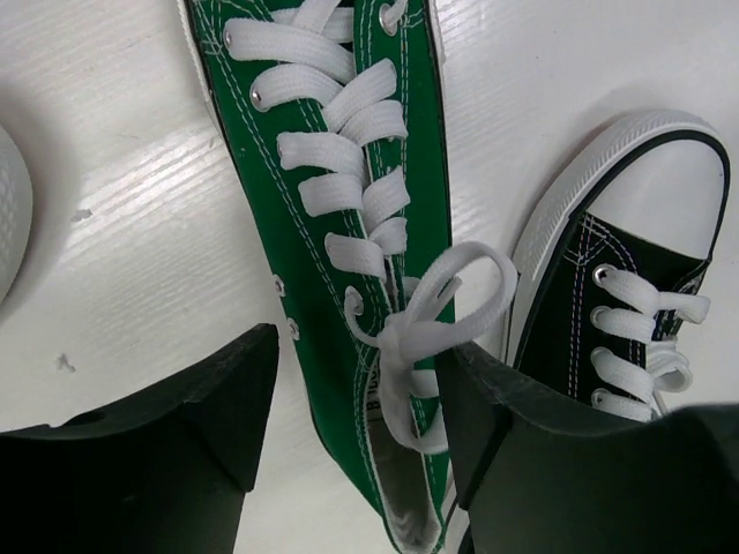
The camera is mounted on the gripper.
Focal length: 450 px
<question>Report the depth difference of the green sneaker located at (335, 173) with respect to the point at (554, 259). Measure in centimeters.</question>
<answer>About -6.4 centimetres</answer>
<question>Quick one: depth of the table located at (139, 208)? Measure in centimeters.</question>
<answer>About 18.4 centimetres</answer>
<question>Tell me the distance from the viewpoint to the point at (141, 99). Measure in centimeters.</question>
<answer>About 17.3 centimetres</answer>
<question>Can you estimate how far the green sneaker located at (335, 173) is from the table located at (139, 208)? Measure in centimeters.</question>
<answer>About 10.1 centimetres</answer>
